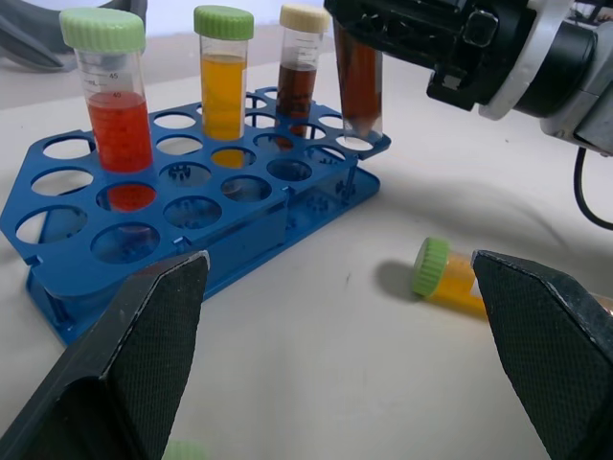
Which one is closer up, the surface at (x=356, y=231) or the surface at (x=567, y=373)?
the surface at (x=567, y=373)
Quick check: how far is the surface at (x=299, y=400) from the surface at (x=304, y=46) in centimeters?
around 23.1 centimetres
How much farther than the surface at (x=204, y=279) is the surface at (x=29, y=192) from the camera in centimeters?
around 8.8 centimetres
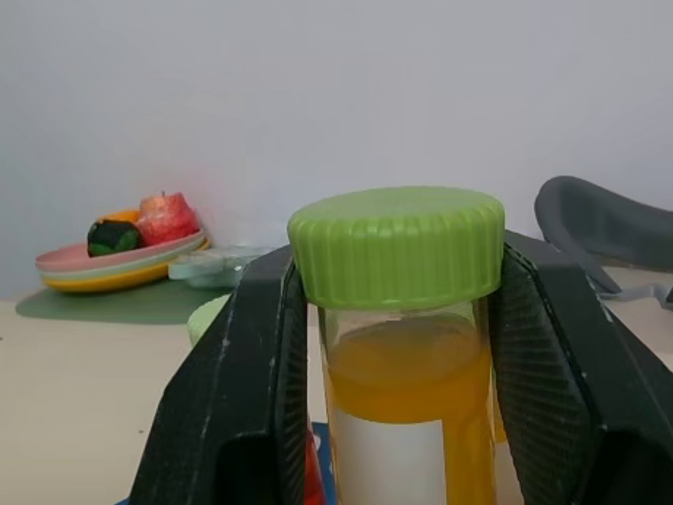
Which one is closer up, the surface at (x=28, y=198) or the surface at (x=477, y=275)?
the surface at (x=477, y=275)
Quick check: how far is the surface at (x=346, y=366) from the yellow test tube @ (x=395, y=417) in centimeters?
around 1.0 centimetres
